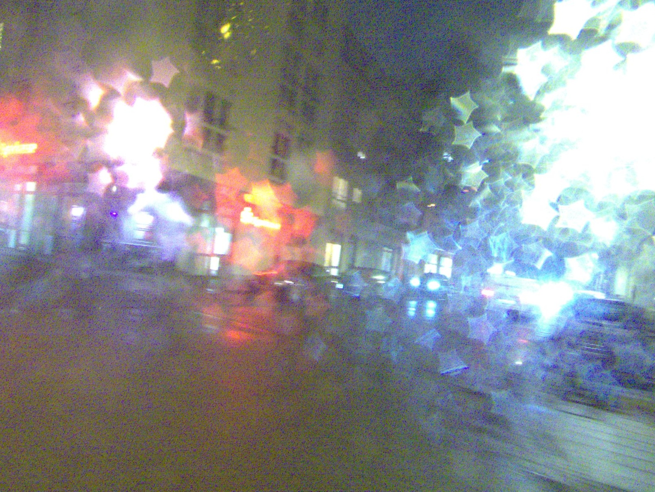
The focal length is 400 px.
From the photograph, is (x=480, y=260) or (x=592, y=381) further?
(x=480, y=260)

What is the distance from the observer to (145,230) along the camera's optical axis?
14251mm

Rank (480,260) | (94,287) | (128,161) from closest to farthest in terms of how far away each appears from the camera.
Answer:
(94,287)
(128,161)
(480,260)

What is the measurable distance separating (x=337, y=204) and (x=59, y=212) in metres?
13.7

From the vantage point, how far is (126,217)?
14.1 m

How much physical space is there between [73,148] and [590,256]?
14026 millimetres

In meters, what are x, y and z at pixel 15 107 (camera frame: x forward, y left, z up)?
(14.62, 11.44, 4.88)

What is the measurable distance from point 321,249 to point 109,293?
13.5 m

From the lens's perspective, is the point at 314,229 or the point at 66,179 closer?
the point at 66,179

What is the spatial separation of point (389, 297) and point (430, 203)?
5479 mm

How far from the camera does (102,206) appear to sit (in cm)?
1429

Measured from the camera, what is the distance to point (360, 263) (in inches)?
1053

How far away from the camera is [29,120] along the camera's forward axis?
45.3 ft

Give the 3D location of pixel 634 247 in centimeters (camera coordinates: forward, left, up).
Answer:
(4087, -3031, -12)

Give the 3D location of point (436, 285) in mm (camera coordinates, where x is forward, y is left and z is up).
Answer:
(27789, -7465, -2632)

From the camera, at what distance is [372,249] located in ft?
92.5

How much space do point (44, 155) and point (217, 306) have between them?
27.0 feet

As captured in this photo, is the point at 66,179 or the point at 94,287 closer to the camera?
the point at 94,287

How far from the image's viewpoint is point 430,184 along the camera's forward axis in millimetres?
24734

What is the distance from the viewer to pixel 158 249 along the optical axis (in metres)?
14.3

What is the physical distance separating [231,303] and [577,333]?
8425 millimetres

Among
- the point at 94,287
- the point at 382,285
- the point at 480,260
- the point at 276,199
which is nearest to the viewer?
the point at 94,287

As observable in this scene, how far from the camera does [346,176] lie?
24037 millimetres
